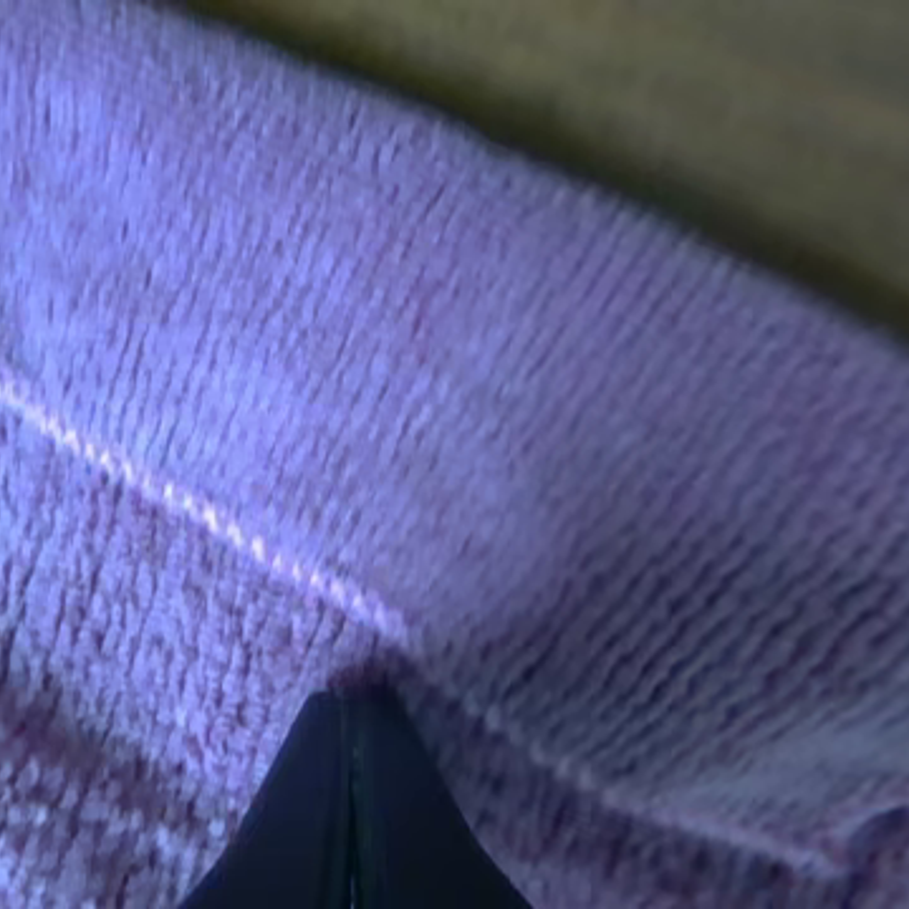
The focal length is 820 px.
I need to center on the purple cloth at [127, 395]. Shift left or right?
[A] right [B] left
B
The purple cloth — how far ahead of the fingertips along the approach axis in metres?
0.018 meters
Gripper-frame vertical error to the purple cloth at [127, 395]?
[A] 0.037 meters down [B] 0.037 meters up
B
